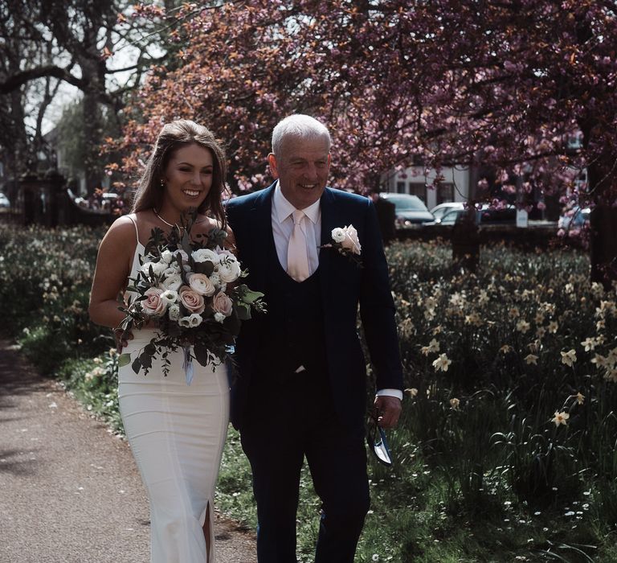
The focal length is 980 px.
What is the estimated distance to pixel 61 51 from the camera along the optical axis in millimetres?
19922

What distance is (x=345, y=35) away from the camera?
7.55 metres

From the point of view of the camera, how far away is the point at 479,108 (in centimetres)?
844

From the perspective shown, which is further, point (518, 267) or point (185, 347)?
point (518, 267)

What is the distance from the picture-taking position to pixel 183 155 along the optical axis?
10.9 ft

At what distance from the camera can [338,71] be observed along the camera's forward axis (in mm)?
7652

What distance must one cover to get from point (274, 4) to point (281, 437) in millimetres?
5461

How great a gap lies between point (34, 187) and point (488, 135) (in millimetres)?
22490

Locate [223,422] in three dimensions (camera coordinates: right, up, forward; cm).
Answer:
(-28, -47, 327)

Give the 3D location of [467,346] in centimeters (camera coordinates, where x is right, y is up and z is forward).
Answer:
(106, -43, 659)

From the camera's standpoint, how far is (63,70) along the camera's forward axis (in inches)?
906

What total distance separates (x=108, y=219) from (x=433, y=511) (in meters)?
25.5

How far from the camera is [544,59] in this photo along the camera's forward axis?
271 inches

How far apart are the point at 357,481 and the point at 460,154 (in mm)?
6172

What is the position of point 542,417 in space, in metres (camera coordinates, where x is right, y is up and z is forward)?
(1.22, -0.71, 5.12)

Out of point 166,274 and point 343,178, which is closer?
point 166,274

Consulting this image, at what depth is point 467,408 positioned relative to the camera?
5.40 m

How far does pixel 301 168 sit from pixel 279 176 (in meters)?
0.11

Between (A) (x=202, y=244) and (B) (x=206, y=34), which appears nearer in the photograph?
(A) (x=202, y=244)

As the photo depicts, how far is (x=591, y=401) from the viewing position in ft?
17.3

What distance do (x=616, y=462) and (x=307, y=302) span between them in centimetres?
190

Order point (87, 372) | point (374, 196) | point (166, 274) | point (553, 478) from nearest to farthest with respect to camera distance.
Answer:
1. point (166, 274)
2. point (553, 478)
3. point (87, 372)
4. point (374, 196)

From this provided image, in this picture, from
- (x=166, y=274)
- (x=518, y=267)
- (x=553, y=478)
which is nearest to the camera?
(x=166, y=274)
